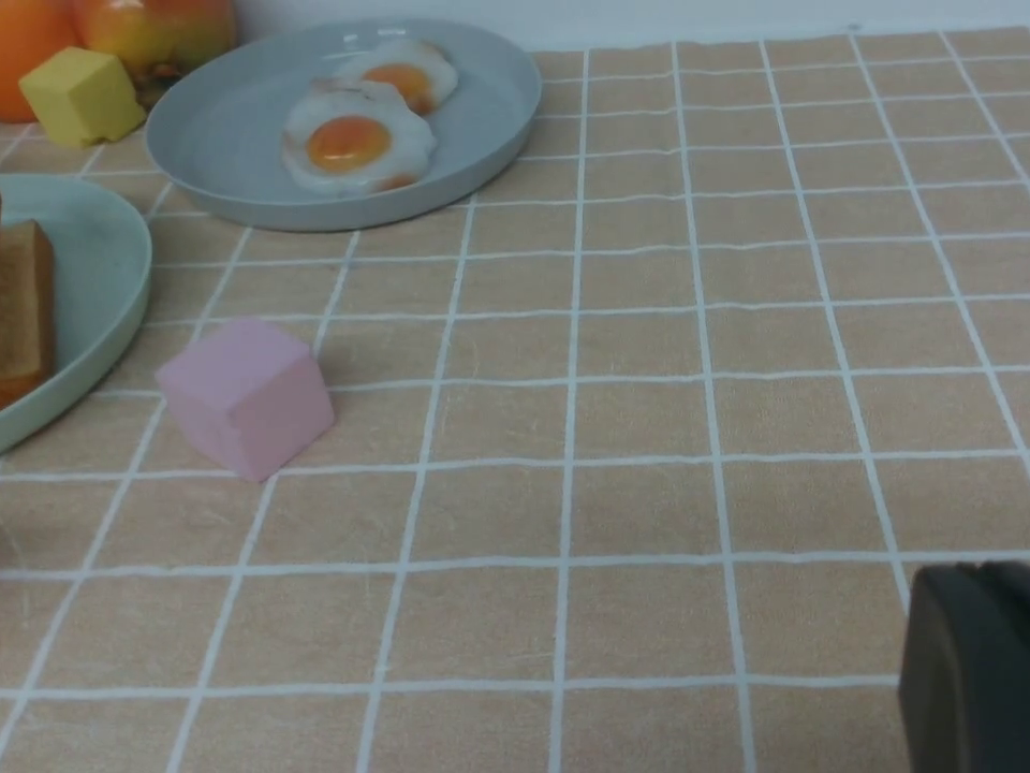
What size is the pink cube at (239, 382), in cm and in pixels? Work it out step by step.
True span: about 4.7 cm
Opposite edges: (204, 337), (296, 455)
Span in pixels = sqrt((296 - 204)^2 + (455 - 337)^2) = 150 px
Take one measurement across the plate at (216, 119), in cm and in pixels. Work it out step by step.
True span: about 18.2 cm
Opposite edges: (149, 154), (539, 98)
Span in pixels = sqrt((539 - 149)^2 + (154 - 98)^2) = 394 px
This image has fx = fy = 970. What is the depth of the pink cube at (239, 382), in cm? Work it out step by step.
Distance from the camera = focal length * true span / span in pixels = 970 * 4.7 / 150 = 30.4 cm
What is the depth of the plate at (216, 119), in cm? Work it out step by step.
Distance from the camera = focal length * true span / span in pixels = 970 * 18.2 / 394 = 44.8 cm
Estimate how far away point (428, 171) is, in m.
0.45
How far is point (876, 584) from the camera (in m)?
0.27
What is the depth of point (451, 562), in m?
0.29
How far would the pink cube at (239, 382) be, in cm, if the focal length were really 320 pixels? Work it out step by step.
Distance from the camera = focal length * true span / span in pixels = 320 * 4.7 / 150 = 10.0 cm
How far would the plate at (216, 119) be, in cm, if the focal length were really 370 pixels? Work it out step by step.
Distance from the camera = focal length * true span / span in pixels = 370 * 18.2 / 394 = 17.1 cm
